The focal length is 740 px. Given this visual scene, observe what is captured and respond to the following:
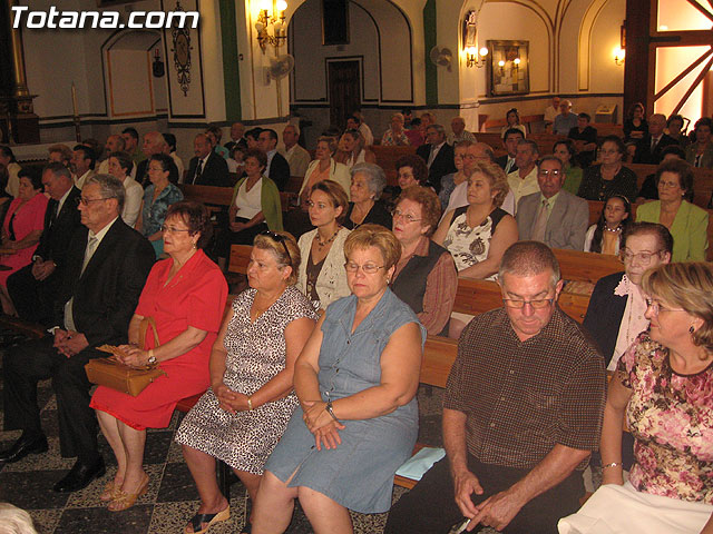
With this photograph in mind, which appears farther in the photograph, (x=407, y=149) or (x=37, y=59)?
(x=37, y=59)

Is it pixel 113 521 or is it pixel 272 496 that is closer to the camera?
pixel 272 496

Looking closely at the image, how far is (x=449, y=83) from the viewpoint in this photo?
15.2m

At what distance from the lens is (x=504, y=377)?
8.42ft

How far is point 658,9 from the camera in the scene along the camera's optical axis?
52.0ft

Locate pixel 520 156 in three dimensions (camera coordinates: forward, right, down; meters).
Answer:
(6.32, 1.40, -0.95)

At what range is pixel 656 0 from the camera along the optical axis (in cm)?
1402

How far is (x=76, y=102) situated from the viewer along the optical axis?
1404 cm

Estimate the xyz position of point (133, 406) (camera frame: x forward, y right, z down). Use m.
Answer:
(3.39, -1.02, 0.64)

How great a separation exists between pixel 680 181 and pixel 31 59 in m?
12.6

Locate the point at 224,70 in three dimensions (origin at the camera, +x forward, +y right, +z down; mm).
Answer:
(11664, -2080, -3097)

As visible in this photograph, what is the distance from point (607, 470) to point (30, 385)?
2909 millimetres

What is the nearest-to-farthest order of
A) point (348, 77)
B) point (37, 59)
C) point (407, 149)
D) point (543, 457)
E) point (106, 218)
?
1. point (543, 457)
2. point (106, 218)
3. point (407, 149)
4. point (37, 59)
5. point (348, 77)

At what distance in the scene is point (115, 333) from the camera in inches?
151

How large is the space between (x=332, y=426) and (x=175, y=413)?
193 centimetres

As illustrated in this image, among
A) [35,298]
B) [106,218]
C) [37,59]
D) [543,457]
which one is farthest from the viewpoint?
[37,59]

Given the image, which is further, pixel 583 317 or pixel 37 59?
pixel 37 59

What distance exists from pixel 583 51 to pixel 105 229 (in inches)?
763

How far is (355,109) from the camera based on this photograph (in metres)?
16.7

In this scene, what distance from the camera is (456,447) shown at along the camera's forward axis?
2637mm

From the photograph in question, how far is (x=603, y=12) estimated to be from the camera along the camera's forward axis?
67.5ft

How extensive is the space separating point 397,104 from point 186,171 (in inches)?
269

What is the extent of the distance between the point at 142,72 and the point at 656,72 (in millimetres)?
10999
